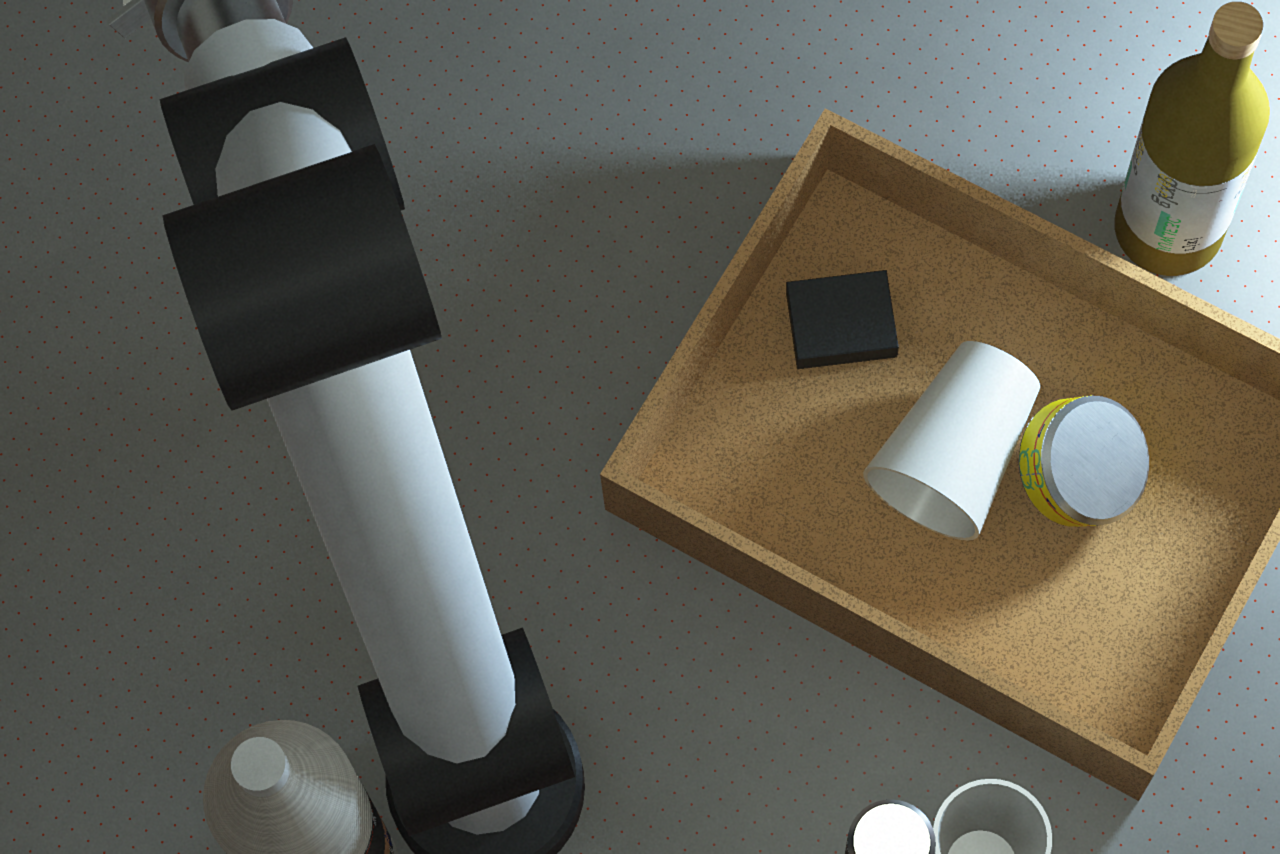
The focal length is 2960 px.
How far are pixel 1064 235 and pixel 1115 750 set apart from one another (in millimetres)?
349

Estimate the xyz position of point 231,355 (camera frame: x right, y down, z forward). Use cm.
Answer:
(-18.7, -3.3, 135.1)

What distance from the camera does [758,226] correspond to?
1972 millimetres

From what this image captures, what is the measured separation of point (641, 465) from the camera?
1978 millimetres

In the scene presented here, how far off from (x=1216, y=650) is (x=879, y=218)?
1.289 feet

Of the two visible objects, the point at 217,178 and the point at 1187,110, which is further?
the point at 1187,110

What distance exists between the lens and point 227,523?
199.4cm

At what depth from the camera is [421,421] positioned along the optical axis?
58.30 inches

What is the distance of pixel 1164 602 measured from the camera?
1.950 m

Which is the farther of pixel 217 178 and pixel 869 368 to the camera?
pixel 869 368

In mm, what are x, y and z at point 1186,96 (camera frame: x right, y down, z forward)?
(338, -205, 1831)

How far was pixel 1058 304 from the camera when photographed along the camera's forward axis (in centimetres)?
202.3

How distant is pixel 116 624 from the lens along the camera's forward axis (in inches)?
77.66

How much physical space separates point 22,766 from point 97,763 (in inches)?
1.95

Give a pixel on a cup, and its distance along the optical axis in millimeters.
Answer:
(956, 442), 1907 millimeters

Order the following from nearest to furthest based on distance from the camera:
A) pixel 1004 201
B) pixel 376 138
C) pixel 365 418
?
1. pixel 365 418
2. pixel 376 138
3. pixel 1004 201

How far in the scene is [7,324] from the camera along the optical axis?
2047 mm

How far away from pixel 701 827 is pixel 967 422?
0.313 metres
